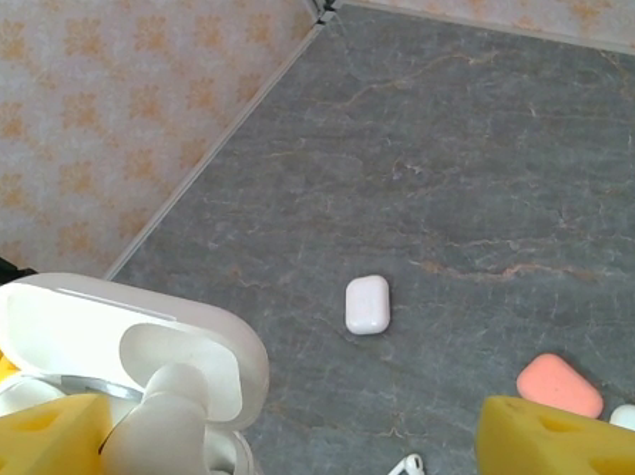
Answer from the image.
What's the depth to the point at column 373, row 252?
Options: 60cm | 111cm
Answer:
60cm
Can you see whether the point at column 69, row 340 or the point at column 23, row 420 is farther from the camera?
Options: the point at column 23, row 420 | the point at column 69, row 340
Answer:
the point at column 69, row 340
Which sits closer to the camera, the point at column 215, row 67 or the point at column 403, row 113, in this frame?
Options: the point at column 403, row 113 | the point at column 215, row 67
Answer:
the point at column 403, row 113
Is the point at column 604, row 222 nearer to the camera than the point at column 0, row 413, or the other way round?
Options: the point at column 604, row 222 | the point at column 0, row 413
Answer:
the point at column 0, row 413
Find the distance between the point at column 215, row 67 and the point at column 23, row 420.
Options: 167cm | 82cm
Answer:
82cm
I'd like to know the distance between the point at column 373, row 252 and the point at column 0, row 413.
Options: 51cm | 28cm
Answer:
51cm
